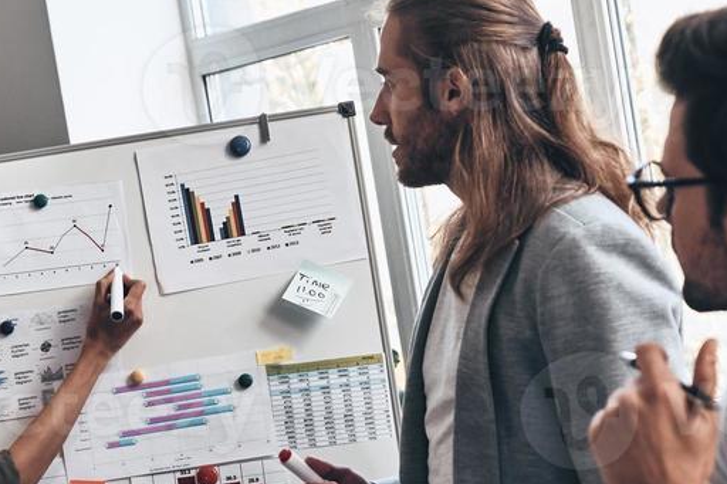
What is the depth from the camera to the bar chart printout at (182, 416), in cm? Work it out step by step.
Opposite edges: (65, 446), (272, 409)
Actual size across the view ≈ 39.6 cm
Size in pixels = √((272 − 65)² + (446 − 409)²) = 210 px
Focal length ≈ 1590 px
Distance from the camera = focal length × actual size ÷ size in pixels = 1590 × 39.6 ÷ 210 = 299.8 cm
